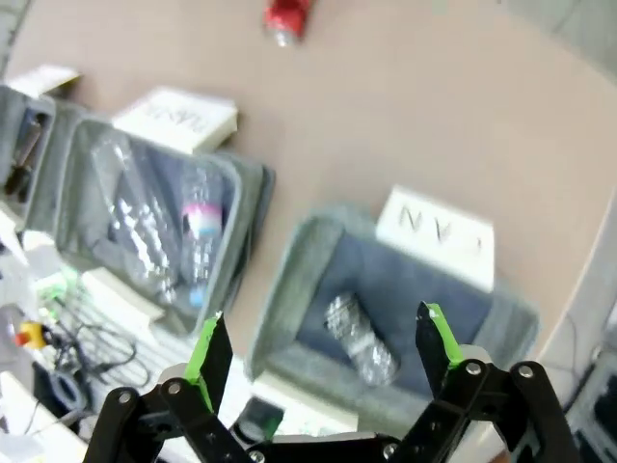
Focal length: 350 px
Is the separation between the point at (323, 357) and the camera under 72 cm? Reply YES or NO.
YES.
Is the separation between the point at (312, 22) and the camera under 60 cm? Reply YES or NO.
YES.
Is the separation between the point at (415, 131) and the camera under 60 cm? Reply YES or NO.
YES.
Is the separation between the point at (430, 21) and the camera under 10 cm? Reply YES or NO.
NO.
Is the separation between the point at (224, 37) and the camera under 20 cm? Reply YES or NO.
NO.
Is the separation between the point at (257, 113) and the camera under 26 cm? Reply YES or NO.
NO.
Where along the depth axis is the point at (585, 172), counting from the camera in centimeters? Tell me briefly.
Roughly 30.4 cm from the viewpoint.
